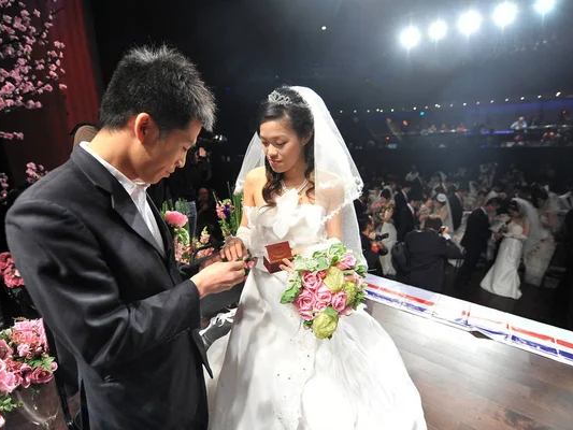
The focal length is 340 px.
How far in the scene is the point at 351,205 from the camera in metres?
2.07

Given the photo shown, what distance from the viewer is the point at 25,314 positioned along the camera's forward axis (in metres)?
2.62

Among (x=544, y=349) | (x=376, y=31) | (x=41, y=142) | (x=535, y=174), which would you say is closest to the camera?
(x=544, y=349)

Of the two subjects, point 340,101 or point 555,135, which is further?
point 340,101

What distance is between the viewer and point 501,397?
221 centimetres

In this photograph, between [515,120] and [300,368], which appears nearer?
[300,368]

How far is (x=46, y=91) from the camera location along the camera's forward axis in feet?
11.0

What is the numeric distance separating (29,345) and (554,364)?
3192 millimetres

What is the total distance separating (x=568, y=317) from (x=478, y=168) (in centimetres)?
664

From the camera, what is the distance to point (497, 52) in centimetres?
813

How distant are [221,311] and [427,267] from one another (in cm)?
239

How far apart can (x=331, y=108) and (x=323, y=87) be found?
146cm

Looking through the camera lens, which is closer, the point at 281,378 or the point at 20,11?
the point at 281,378

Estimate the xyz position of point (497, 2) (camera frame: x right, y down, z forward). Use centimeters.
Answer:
(379, -383, 615)

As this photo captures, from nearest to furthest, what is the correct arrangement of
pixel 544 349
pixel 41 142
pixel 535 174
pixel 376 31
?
pixel 544 349 < pixel 41 142 < pixel 376 31 < pixel 535 174

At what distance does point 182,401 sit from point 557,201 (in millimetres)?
6397

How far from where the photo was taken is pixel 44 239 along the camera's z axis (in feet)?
2.58

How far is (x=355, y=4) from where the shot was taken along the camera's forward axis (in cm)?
571

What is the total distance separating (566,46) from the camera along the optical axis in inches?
348

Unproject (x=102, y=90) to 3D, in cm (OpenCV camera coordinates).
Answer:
(-228, -154, 409)

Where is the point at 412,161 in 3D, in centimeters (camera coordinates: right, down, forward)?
(382, -162, 1032)

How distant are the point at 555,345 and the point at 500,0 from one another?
6.22m

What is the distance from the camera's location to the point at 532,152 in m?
8.84
